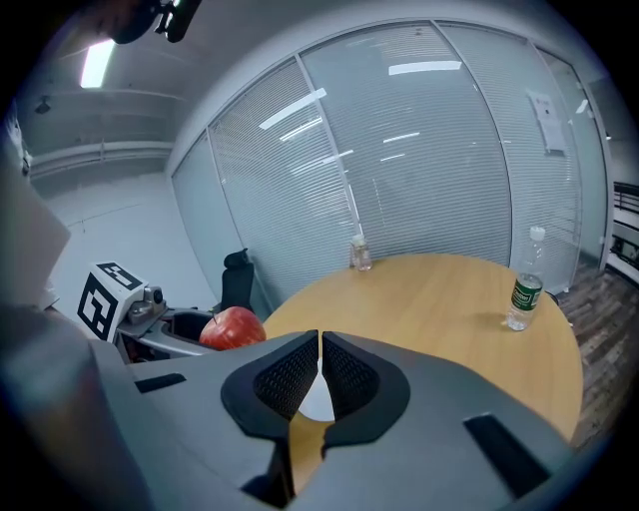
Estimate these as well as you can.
Query: So how far away from us is pixel x=327, y=234 in this picture (cm)?
Result: Roughly 102.5 centimeters.
Query: Which is nearer in depth, pixel x=249, y=157 or pixel x=210, y=325?
Result: Pixel x=210, y=325.
Query: In terms of distance from the camera, does pixel x=408, y=237 exceed pixel x=191, y=252?
Result: No.
